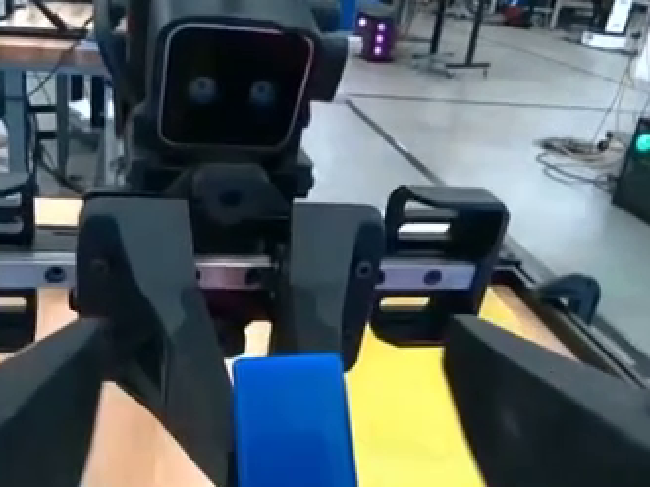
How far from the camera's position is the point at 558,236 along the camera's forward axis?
3136 millimetres

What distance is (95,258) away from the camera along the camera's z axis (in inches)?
6.56

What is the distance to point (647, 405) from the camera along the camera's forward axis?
79 mm

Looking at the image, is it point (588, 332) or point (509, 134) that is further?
point (509, 134)

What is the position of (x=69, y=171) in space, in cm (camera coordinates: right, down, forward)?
(-115.5, -32.5, 274.8)

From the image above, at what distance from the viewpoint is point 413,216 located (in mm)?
214

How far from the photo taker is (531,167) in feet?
13.120

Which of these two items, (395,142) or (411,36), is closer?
(395,142)

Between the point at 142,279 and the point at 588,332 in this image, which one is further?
the point at 588,332

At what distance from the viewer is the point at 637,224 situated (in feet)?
11.142

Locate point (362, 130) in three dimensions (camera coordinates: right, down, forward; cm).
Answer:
(22.4, -73.8, 424.7)

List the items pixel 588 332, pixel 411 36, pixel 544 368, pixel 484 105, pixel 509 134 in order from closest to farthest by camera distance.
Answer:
1. pixel 544 368
2. pixel 588 332
3. pixel 509 134
4. pixel 484 105
5. pixel 411 36

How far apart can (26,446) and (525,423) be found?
64 mm

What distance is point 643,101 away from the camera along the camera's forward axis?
14.094 feet

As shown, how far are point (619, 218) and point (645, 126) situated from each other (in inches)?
18.75

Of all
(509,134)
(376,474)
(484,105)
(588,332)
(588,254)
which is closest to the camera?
(376,474)

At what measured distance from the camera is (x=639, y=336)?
2.419 meters

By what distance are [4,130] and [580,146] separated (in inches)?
141.32

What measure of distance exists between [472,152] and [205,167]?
13.198 ft

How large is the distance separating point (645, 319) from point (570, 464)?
8.938ft

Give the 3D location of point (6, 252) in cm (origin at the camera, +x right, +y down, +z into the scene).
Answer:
(-9.3, 0.3, 17.6)

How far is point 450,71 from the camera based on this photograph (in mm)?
5828

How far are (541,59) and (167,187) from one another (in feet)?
20.516
